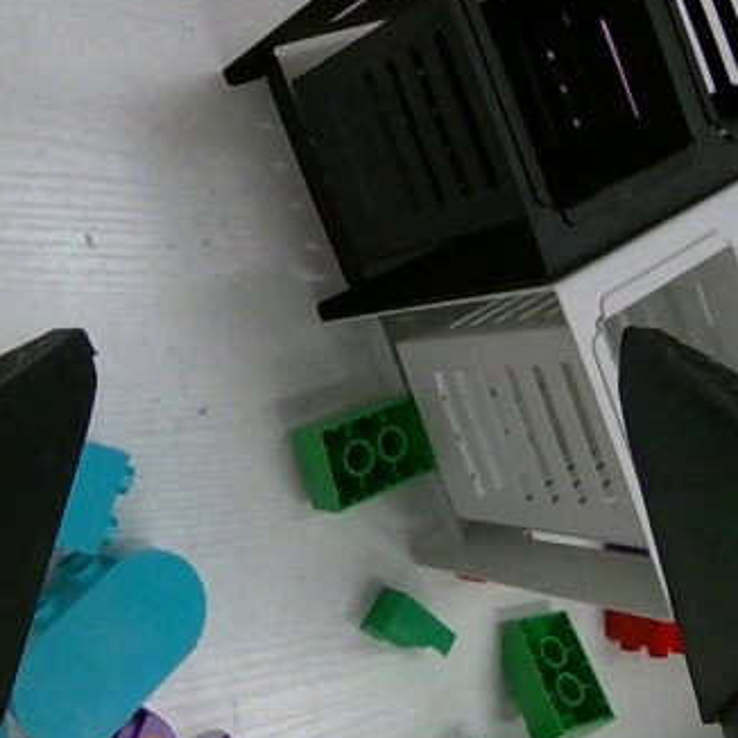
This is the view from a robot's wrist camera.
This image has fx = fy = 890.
Query: From the camera's view, which side of the green brick located at (551, 680), left or right, is farther from the gripper? Return JSON.
Result: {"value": "right"}
Query: Scanning the gripper left-to-right across the camera view, does it line up with the green brick located at (551, 680) after or before crossing where it is now? Return JSON.
Result: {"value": "after"}
